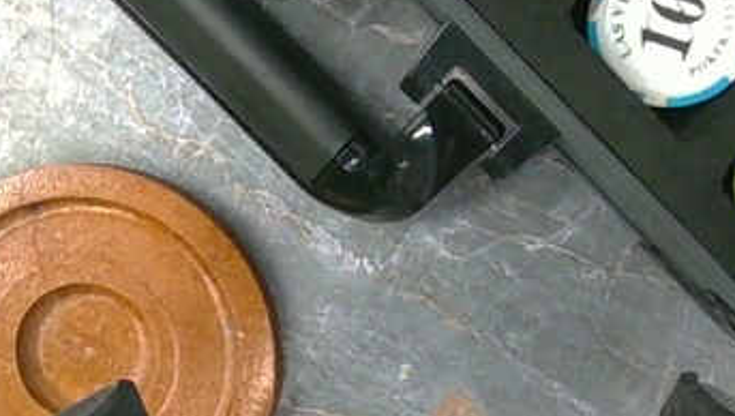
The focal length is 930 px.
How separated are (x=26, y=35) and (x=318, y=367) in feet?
0.409

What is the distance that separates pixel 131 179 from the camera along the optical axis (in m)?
0.260

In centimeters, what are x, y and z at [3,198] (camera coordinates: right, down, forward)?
(-10.0, -0.2, 26.2)

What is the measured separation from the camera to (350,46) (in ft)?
0.870

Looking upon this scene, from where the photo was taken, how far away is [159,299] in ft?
0.867

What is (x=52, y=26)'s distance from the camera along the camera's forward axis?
0.886 ft

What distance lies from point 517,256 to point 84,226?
0.123 metres

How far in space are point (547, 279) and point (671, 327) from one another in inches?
1.54

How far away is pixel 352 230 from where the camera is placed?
0.268 metres

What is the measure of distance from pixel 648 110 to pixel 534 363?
0.089 meters

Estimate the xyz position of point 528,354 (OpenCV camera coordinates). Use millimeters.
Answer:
(47, 43, 266)

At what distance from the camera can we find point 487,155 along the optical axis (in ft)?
0.725

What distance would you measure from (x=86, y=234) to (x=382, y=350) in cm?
9.0

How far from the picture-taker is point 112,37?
0.269 metres

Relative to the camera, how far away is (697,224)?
211mm

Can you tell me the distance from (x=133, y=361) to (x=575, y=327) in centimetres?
12.8

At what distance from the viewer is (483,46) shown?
21.2cm

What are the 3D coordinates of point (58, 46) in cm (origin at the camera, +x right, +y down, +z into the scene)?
(-8.6, -4.5, 27.0)
